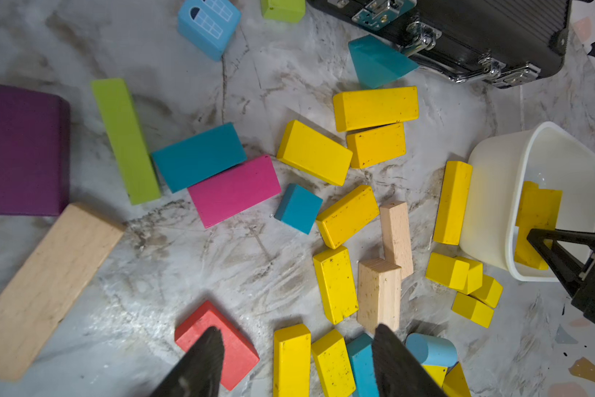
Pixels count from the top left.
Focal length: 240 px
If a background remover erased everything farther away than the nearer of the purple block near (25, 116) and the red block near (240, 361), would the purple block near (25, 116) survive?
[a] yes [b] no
[a]
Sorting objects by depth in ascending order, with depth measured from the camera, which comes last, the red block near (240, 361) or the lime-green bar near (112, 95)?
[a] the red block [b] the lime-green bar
[a]
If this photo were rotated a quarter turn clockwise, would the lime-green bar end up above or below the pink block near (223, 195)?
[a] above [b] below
[a]
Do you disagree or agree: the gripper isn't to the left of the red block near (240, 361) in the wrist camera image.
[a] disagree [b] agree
[b]
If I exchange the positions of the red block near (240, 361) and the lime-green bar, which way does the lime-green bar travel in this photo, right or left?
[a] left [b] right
[b]
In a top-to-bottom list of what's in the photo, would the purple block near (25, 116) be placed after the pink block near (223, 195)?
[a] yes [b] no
[b]
